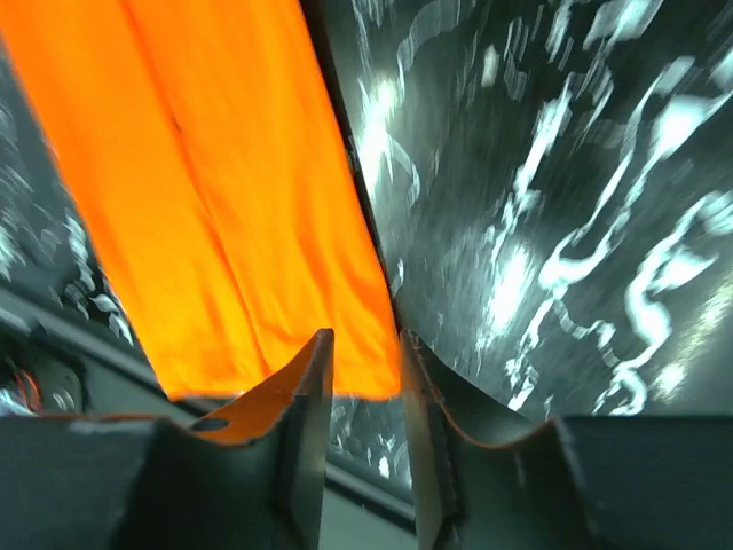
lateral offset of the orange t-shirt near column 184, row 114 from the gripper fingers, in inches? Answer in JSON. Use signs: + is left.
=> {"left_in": 4.1}
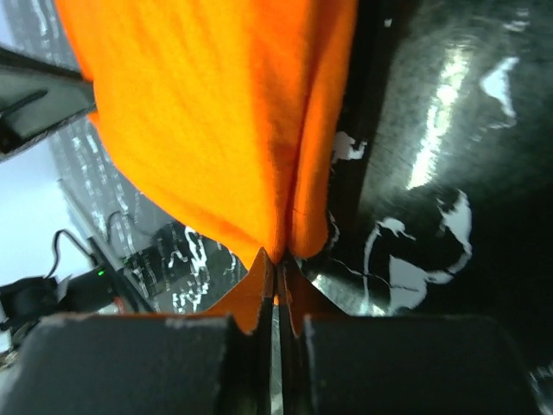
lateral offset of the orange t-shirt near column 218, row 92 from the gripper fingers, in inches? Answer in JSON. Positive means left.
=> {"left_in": 0.9}
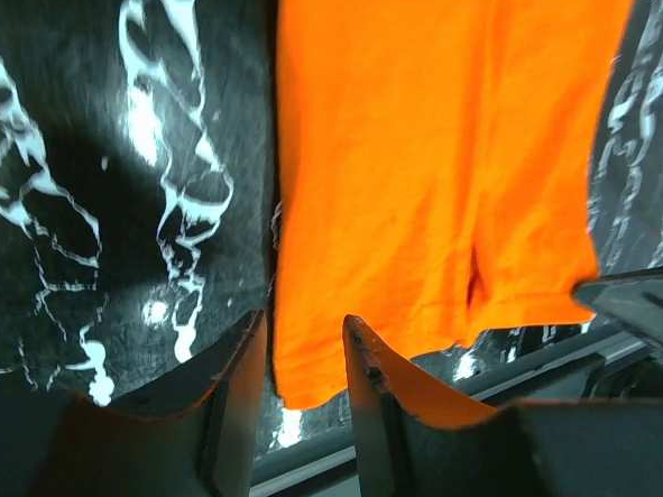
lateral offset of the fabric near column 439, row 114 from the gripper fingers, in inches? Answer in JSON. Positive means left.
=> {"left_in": -2.3}
